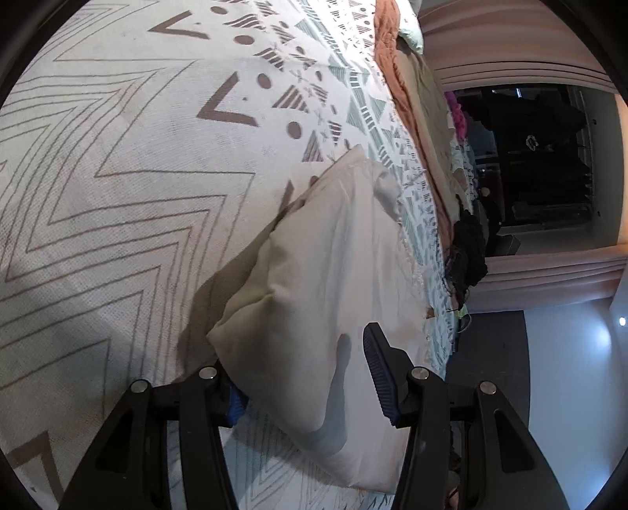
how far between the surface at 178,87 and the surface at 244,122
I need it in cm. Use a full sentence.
The 3D distance between the surface at 178,87 and the surface at 244,122 comes to 4.4cm.
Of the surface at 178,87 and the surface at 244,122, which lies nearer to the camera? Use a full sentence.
Comparing the surface at 178,87 with the surface at 244,122, the nearer to the camera is the surface at 178,87.
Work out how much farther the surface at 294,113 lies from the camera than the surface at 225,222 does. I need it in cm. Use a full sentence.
Measured from the camera, the surface at 294,113 sits behind the surface at 225,222 by 4.4cm.
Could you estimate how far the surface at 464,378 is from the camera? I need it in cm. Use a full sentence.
The surface at 464,378 appears at a camera distance of 153.4cm.
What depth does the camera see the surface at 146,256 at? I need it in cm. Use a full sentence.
The surface at 146,256 has a depth from the camera of 7.5cm.
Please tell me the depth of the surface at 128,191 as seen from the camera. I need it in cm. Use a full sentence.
By my estimate, the surface at 128,191 is 6.7cm from the camera.
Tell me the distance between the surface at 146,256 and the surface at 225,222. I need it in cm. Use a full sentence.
The actual distance between the surface at 146,256 and the surface at 225,222 is close to 4.2cm.
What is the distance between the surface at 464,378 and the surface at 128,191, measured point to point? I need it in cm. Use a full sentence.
The surface at 464,378 and the surface at 128,191 are 217.0cm apart.
